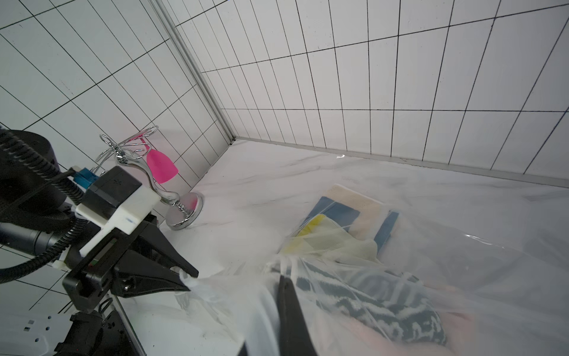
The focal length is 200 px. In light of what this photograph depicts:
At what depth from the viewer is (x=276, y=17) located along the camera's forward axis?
0.507 m

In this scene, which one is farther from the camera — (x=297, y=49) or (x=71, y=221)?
(x=297, y=49)

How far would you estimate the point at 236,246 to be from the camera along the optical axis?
0.584 metres

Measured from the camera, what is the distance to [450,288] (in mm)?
363

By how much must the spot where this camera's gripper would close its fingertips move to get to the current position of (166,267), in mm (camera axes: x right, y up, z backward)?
(-140, -55, -156)

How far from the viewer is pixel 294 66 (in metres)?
0.571

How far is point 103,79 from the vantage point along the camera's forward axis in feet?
2.014

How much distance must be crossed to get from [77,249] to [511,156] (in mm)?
741

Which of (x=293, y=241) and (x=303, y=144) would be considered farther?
(x=303, y=144)

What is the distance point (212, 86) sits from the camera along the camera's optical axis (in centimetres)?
84.5

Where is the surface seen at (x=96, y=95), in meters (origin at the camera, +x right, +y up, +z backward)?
(-0.554, 0.236, -0.608)

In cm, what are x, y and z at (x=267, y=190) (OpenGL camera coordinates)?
(-3.7, -3.9, -69.6)

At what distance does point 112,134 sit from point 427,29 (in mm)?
880

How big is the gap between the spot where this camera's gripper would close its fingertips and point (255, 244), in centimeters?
49.0

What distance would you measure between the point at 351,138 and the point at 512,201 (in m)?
0.374

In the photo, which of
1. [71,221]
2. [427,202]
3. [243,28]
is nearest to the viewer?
[71,221]

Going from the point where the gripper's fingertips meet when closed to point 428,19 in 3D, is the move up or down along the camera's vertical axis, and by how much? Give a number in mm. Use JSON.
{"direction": "up", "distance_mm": 316}

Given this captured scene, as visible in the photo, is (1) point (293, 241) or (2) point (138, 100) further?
(2) point (138, 100)

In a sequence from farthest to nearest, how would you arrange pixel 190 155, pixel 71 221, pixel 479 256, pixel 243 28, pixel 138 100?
pixel 190 155 > pixel 138 100 > pixel 243 28 > pixel 479 256 > pixel 71 221

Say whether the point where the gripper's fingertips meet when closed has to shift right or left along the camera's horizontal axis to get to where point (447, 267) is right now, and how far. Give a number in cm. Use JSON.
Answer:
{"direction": "right", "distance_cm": 32.7}

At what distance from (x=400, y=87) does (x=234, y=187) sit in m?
0.590

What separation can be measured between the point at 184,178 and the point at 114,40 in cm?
48.8

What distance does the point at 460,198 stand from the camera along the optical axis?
17.94 inches

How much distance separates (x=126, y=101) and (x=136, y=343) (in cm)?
66.6

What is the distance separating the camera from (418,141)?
0.514 meters

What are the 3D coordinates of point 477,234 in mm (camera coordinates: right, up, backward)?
(404, -106, -400)

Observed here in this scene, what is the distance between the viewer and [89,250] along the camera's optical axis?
0.201 meters
